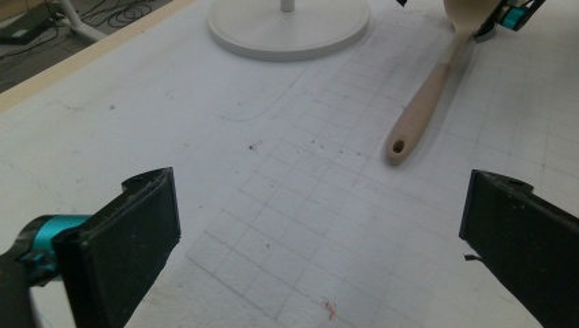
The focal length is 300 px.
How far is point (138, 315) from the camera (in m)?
0.170
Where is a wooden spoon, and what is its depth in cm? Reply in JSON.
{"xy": [463, 21], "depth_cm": 34.5}
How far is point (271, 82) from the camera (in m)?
0.307
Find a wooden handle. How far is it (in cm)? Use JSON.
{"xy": [407, 133], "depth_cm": 23.5}
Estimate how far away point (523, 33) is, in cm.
35.5
